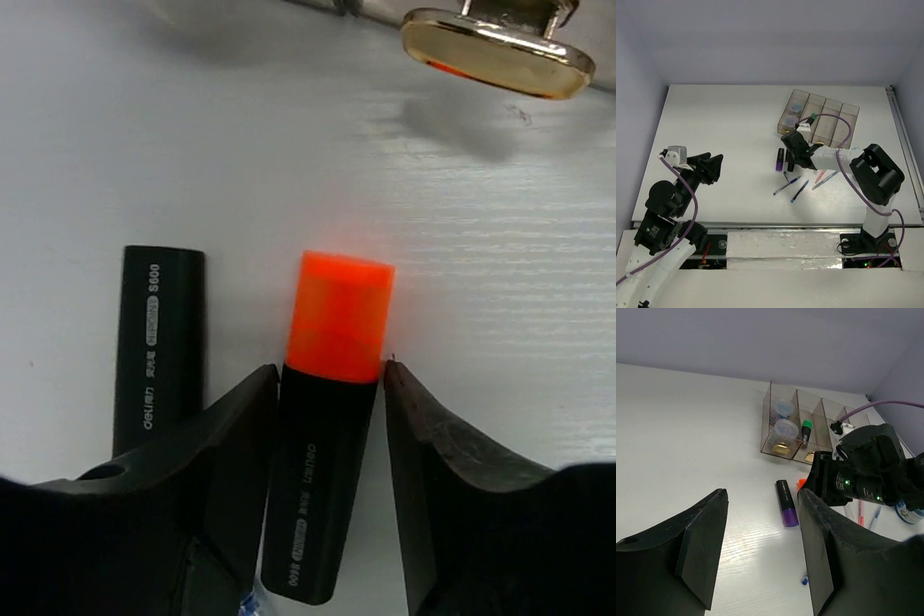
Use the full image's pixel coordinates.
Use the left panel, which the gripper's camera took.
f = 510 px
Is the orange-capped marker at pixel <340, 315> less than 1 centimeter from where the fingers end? No.
